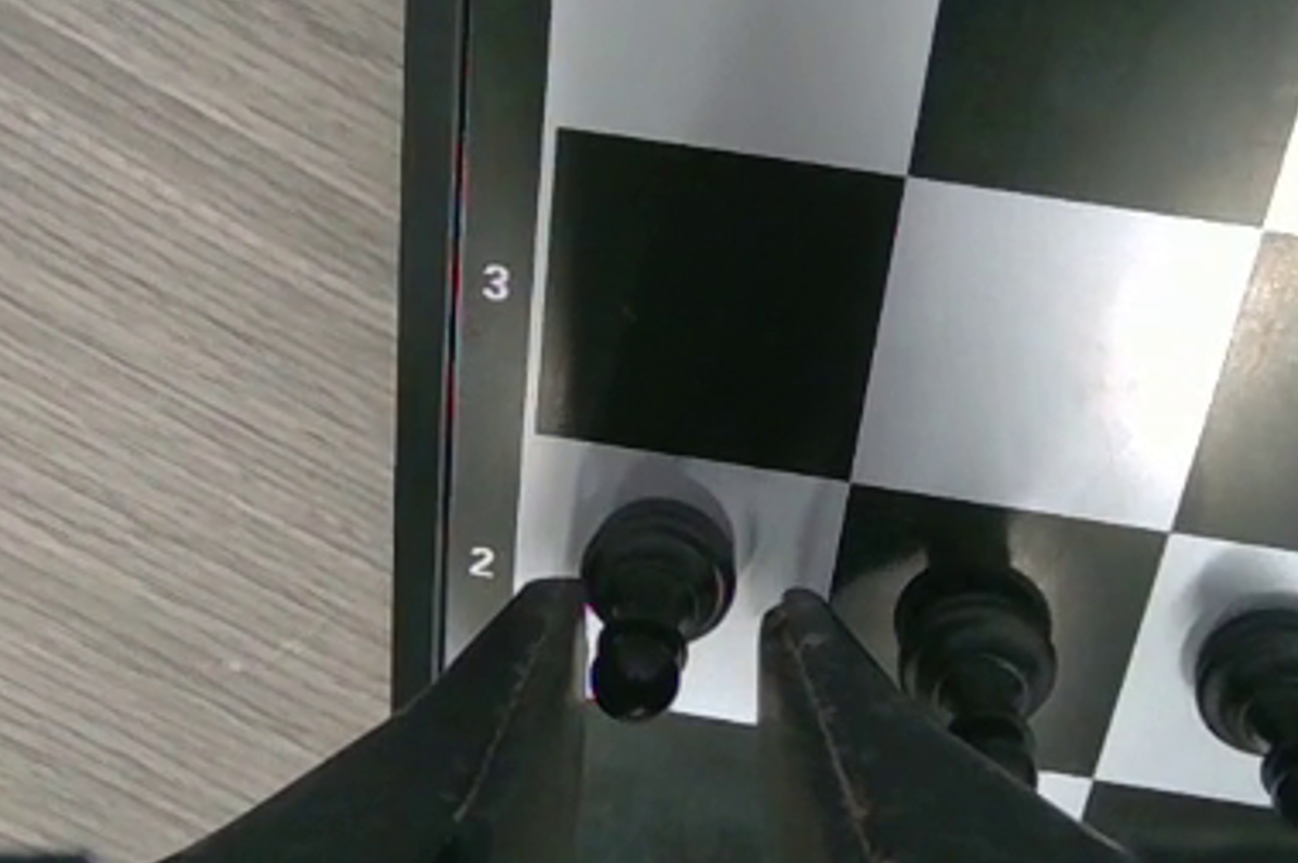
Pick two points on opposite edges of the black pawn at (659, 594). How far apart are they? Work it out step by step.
Actual span ~ 2.1 cm
Opposite edges: (659, 501), (659, 710)
Span in pixels = 710 - 501 = 209 px
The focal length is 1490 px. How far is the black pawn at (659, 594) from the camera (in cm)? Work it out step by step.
Distance from the camera = focal length * actual span / span in pixels = 1490 * 2.1 / 209 = 15.0 cm
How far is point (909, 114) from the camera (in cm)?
12.8
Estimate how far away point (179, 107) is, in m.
0.153
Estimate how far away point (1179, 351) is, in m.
0.136
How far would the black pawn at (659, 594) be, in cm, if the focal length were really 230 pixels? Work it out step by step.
Distance from the camera = focal length * actual span / span in pixels = 230 * 2.1 / 209 = 2.3 cm
